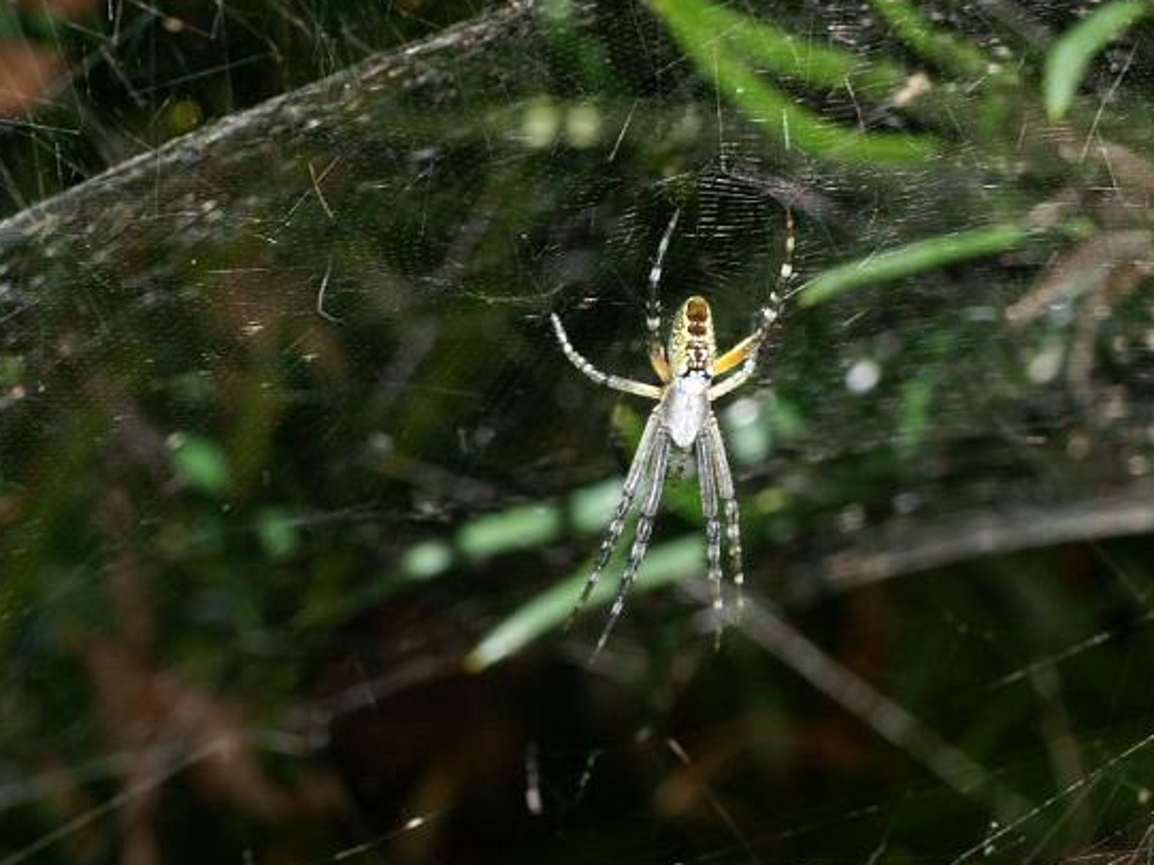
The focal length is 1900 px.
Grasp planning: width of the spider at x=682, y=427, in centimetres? About 2.3 centimetres
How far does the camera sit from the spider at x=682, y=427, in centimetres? About 25.1 centimetres
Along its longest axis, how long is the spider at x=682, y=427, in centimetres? About 6.1 centimetres
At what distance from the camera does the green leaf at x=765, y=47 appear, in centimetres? About 20.2 centimetres
